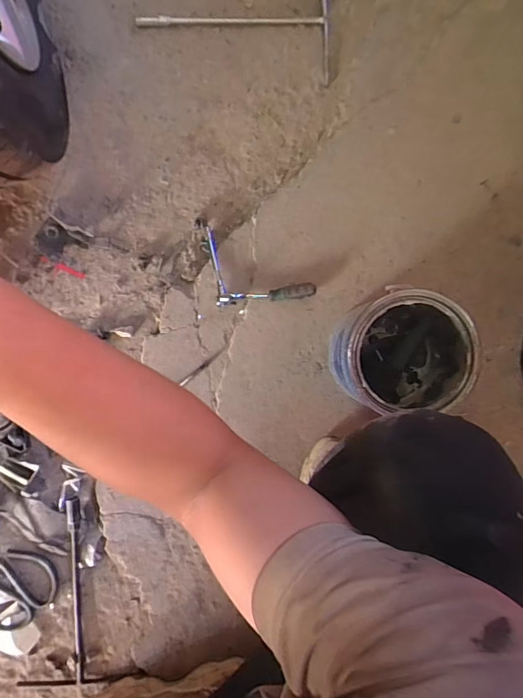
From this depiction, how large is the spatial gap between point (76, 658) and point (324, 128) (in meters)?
0.910

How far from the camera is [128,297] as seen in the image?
0.668m

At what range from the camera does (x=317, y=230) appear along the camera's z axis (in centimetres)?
65.0

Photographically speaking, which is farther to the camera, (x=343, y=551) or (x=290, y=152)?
(x=290, y=152)

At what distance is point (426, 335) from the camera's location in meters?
0.607

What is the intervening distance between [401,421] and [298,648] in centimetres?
14.5

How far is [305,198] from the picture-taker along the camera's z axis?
0.651 meters

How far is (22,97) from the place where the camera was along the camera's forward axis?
41.7 cm

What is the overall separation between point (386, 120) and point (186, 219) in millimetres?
341

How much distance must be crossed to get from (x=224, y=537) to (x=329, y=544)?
0.068m

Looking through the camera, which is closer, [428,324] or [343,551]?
[343,551]

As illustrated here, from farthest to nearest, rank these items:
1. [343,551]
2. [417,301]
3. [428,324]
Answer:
1. [428,324]
2. [417,301]
3. [343,551]

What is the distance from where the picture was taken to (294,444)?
2.145ft

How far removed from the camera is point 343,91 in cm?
66.3

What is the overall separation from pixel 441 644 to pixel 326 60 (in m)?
0.751

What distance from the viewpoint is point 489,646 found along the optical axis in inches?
7.18

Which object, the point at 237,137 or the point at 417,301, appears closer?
the point at 417,301

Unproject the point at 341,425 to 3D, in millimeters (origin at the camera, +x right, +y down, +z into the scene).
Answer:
(122, 115, 649)

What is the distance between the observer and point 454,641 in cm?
18.6

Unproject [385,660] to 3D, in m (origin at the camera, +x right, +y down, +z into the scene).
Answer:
(0.056, 0.140, 0.193)

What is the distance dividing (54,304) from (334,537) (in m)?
0.581

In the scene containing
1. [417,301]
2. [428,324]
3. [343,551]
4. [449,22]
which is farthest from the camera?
[449,22]

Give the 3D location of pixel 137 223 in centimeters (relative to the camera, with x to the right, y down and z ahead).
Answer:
(-19.4, -19.6, 66.8)
